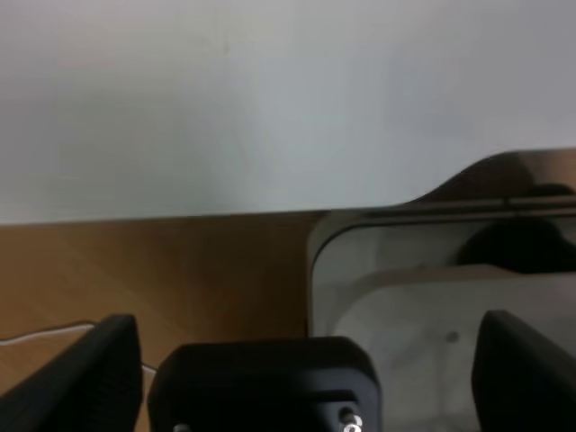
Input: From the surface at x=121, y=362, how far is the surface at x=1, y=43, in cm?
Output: 18.6
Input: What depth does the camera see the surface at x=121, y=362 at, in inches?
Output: 4.4
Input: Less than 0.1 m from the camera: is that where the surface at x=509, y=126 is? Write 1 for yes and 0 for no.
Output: 0
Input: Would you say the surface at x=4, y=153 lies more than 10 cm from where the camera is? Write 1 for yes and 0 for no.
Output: 1
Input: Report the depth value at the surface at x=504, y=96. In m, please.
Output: 0.250
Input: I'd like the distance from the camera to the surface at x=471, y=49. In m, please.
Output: 0.244
